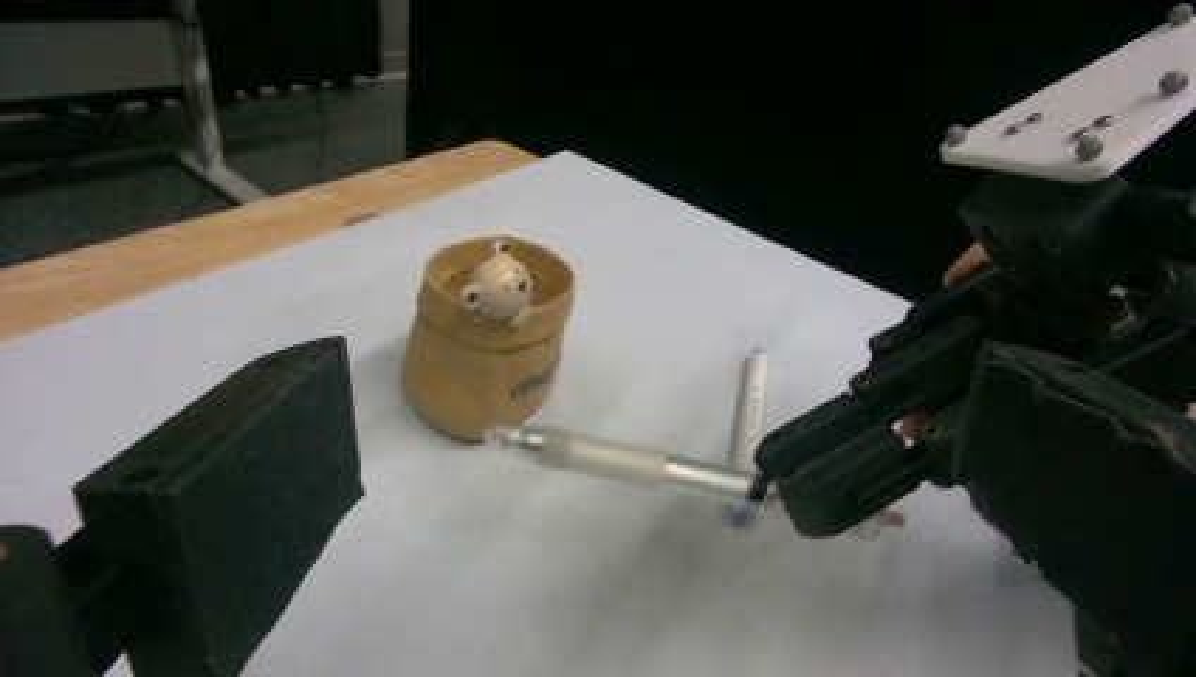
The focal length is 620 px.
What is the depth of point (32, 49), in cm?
129.0
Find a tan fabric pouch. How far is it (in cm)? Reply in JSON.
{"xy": [480, 368], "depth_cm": 28.4}
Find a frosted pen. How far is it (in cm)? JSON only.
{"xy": [562, 449], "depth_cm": 17.8}
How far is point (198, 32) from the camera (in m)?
1.447
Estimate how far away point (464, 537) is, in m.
0.268
